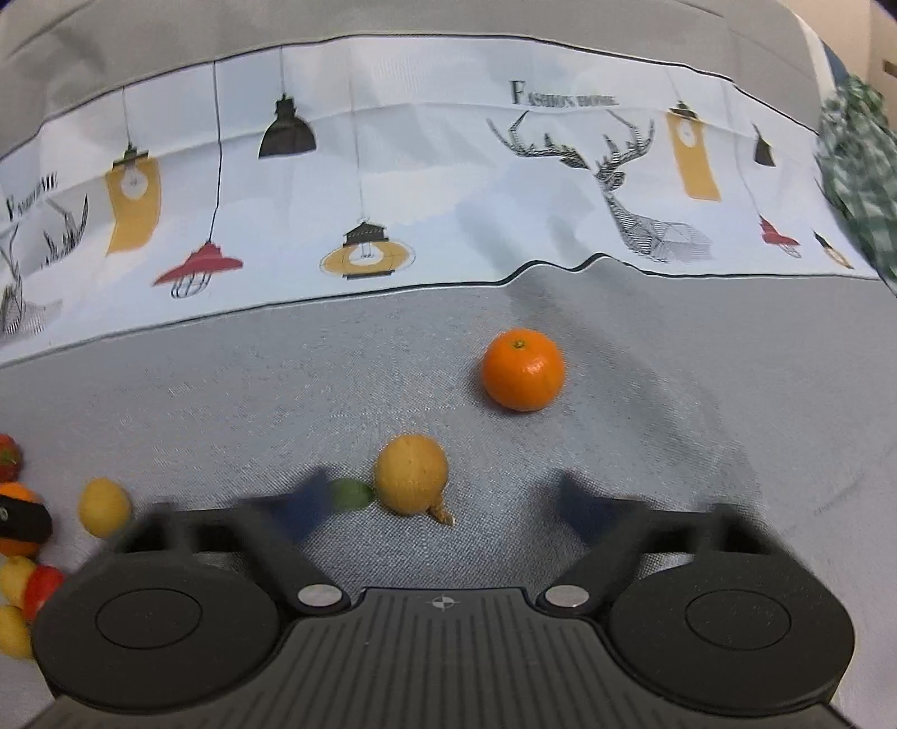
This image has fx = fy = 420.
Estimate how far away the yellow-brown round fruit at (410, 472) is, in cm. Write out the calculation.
True size ≈ 3.0 cm
Edges: (407, 435), (415, 513)
Size in pixels = √((415 − 407)² + (513 − 435)²) = 78 px
Distance = focal length × true size / size in pixels = 420 × 3.0 / 78 = 16.2 cm
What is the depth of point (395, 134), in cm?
34.8
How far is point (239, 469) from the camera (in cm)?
16.5
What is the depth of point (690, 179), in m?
0.376
